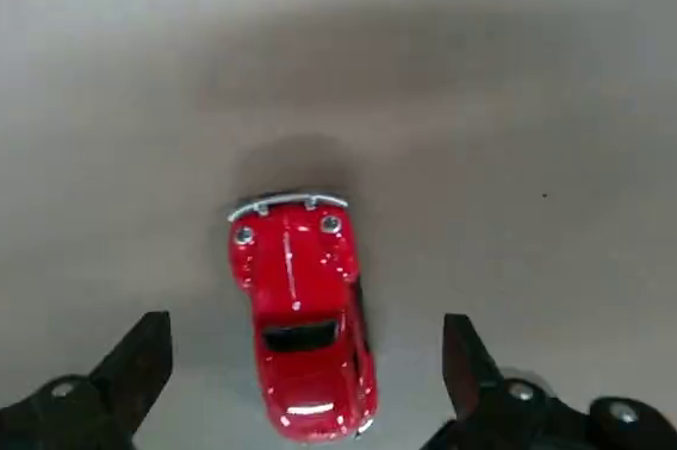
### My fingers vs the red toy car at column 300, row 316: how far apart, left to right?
left: 0.3 centimetres

